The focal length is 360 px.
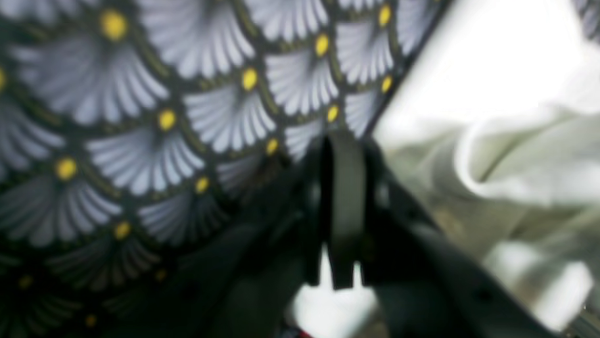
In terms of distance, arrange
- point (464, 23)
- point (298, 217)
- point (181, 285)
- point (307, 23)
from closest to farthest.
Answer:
point (181, 285)
point (298, 217)
point (307, 23)
point (464, 23)

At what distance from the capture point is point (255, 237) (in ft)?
0.259

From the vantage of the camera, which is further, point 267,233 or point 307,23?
point 307,23

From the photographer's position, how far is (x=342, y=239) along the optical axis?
0.094 meters

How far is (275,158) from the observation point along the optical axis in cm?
13.3

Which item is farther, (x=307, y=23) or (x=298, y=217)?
(x=307, y=23)

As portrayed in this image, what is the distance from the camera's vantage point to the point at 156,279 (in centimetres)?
13.2

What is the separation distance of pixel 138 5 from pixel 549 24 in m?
0.164

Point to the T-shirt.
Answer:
(564, 135)

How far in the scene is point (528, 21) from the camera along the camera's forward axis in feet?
0.485

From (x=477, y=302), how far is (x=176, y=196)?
9.4cm

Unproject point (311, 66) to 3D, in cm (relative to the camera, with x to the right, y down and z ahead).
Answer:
(0.4, -3.5, 12.3)

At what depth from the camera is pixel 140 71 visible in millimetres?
96

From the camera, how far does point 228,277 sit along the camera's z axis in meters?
0.069

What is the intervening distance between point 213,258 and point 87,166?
0.166 feet

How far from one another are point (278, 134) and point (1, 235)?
3.23 inches

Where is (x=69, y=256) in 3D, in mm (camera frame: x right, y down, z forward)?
(-67, 26, 111)

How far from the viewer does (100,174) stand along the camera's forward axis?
10.4 cm
